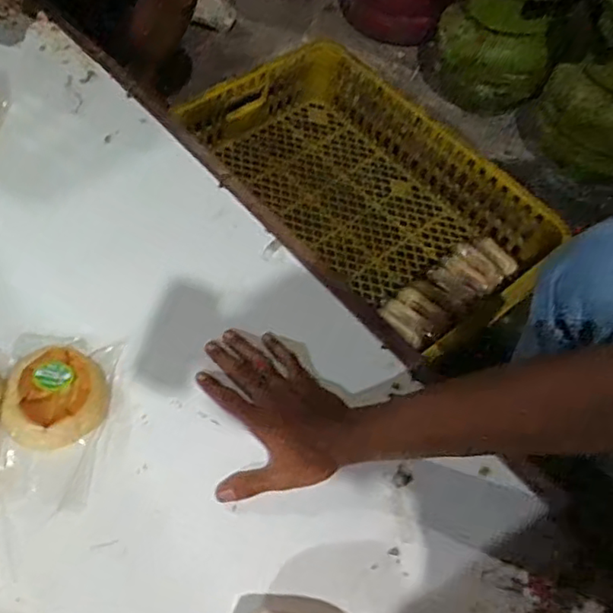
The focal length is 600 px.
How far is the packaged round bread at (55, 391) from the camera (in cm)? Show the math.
Opposite edges: (2, 397), (110, 397)
Physical size: about 10.6 cm
Apparent size = 110 - 2 = 108 px
Depth = focal length * physical size / apparent size = 600 * 10.6 / 108 = 58.9 cm
